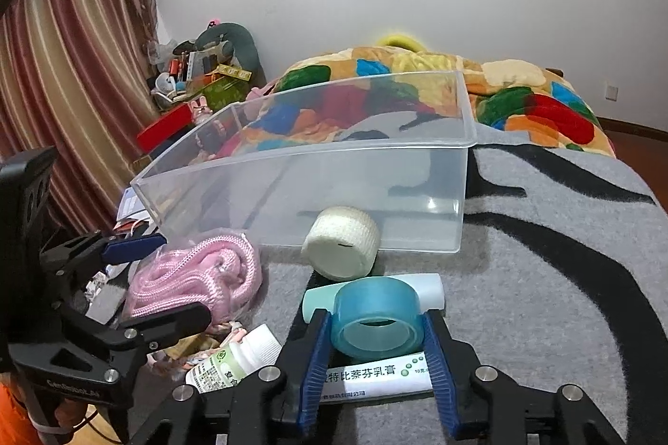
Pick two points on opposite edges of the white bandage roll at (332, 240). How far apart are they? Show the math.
True size ≈ 3.7 cm
Edge pixels: (308, 231), (376, 256)
Apparent size = √((376 − 308)² + (256 − 231)²) = 72 px
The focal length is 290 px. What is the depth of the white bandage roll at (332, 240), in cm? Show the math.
Distance = focal length × true size / apparent size = 290 × 3.7 / 72 = 14.9 cm
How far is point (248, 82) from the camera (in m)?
1.476
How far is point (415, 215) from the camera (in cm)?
15.2
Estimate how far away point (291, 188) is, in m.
0.155
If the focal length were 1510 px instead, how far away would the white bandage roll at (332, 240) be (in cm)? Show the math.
Distance = focal length × true size / apparent size = 1510 × 3.7 / 72 = 77.6 cm
